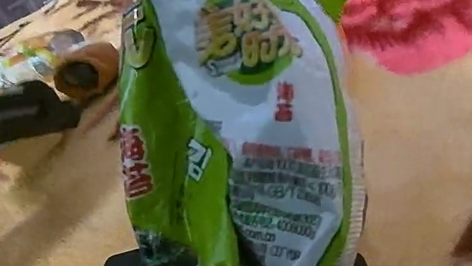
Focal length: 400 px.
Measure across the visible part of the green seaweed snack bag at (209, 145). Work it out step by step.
Real size ≈ 4.8 cm
Endpoints: (121, 151), (358, 135)
Apparent size = √((358 - 121)² + (151 - 135)²) = 238 px
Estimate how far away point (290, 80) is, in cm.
7.2
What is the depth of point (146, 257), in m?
0.08
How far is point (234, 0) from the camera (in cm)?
7.1
